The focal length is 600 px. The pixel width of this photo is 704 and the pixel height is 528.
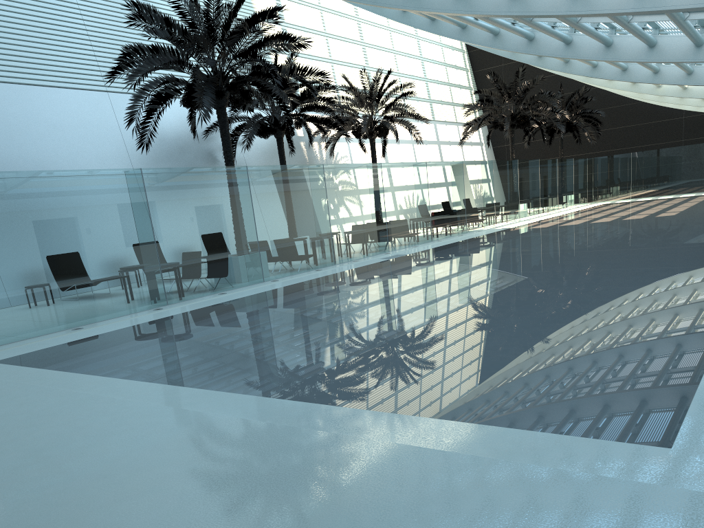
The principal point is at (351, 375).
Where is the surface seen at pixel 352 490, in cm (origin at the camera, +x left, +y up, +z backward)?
(0, -65, -337)

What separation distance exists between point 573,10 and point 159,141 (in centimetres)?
1450

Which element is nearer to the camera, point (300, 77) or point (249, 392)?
point (249, 392)

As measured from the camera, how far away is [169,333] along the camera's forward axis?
919cm

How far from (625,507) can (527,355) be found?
3042mm

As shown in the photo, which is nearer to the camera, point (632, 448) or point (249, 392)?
point (632, 448)

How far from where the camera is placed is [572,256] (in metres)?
12.9

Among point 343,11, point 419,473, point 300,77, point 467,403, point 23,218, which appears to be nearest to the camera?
point 419,473

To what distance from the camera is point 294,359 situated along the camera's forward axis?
6.70 m

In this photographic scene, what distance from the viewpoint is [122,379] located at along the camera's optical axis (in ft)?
22.0

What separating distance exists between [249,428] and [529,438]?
6.69 ft

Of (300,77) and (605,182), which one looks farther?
(605,182)

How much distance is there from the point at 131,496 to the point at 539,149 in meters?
41.1

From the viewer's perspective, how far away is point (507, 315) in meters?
7.68

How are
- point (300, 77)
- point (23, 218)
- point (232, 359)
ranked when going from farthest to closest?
1. point (300, 77)
2. point (23, 218)
3. point (232, 359)

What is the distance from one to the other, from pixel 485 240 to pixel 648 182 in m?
21.6

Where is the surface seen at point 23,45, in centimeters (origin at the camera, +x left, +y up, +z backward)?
(908, 912, -1658)

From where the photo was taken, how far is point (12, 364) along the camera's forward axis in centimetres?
826

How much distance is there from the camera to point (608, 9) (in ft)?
28.7

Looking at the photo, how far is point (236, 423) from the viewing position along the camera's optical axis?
470 cm

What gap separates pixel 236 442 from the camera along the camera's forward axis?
4292 mm

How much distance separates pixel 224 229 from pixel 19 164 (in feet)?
23.4

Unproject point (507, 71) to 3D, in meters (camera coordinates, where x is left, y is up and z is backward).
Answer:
(-10.11, 19.77, -38.92)
